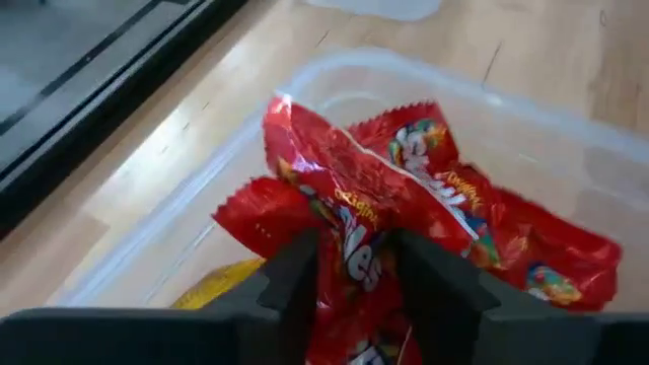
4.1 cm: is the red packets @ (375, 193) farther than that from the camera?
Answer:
yes
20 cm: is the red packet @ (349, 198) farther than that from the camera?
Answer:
no
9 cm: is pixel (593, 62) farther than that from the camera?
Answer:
yes
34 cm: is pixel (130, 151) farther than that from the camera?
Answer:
no
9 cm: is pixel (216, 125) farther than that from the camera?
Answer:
yes
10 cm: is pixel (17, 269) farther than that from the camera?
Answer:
yes
